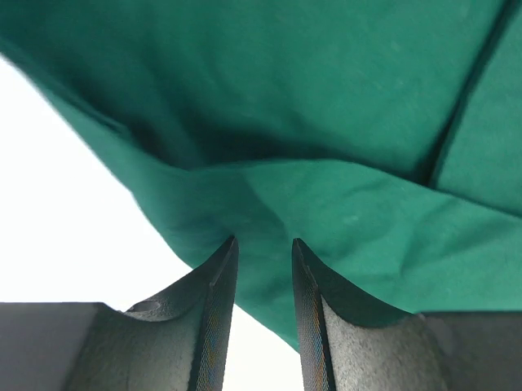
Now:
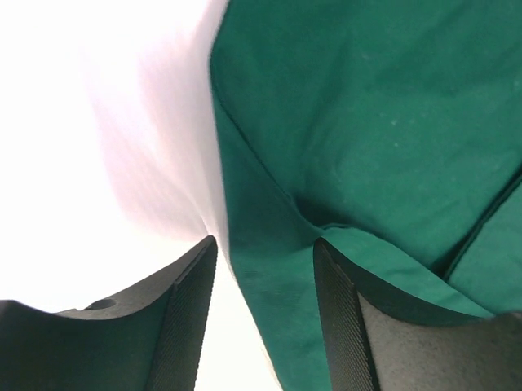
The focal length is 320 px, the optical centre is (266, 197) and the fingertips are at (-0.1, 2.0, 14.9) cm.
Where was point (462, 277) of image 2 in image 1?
[456, 174]
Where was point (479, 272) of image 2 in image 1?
[478, 164]
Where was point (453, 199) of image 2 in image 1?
[408, 76]
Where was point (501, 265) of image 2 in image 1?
[508, 149]
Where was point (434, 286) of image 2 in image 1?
[414, 196]
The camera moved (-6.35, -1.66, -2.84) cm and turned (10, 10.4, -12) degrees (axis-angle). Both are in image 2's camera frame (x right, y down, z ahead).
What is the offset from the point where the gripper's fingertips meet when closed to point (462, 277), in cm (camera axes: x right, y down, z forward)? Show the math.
Same point in image 1: (456, 174)
Lens distortion: small
Corrected for the turn = (456, 174) rotated by (-10, -10.4, 12) degrees = (381, 261)
Shift in x = 381 − 462 = -81 px
Pixels from centre = 381 − 266 = 115 px
Depth = (focal length × move right − pixels from centre × move ahead) ÷ shift = (320 × (-6.35) − 115 × (-2.84)) ÷ (-81) = (-2032 − (-326.6)) ÷ (-81) = -1705.4 ÷ (-81) = 21.1 cm
Right of the camera ≈ 13.2 cm
Down from the camera ≈ 5.3 cm
Offset = (right, down, depth) − fingertips = (13.2, 5.3, 21.1) − (-0.1, 2.0, 14.9) = (13.3, 3.3, 6.2) cm
Would the fingertips close on that exact spot? no
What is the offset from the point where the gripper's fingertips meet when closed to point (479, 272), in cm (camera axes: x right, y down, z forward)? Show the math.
Same point in image 1: (478, 164)
Lens distortion: small
Corrected for the turn = (478, 164) rotated by (-10, -10.4, 12) degrees = (401, 255)
Shift in x = 401 − 479 = -78 px
Pixels from centre = 401 − 266 = 135 px
Depth = (focal length × move right − pixels from centre × move ahead) ÷ shift = (320 × (-6.35) − 135 × (-2.84)) ÷ (-78) = (-2032 − (-383.4)) ÷ (-78) = -1648.6 ÷ (-78) = 21.1 cm
Right of the camera ≈ 14.2 cm
Down from the camera ≈ 5.0 cm
Offset = (right, down, depth) − fingertips = (14.2, 5.0, 21.1) − (-0.1, 2.0, 14.9) = (14.3, 3.0, 6.2) cm
Would the fingertips close on that exact spot? no
